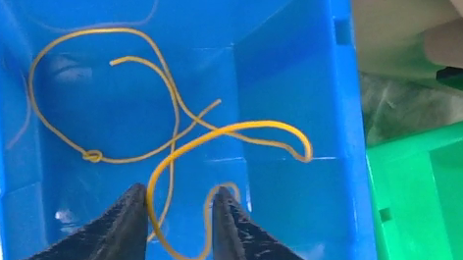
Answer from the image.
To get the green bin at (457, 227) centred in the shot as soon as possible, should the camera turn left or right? right
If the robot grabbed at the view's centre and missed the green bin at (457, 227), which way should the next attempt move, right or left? right
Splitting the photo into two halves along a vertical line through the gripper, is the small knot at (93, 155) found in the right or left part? left
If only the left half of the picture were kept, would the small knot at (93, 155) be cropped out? no
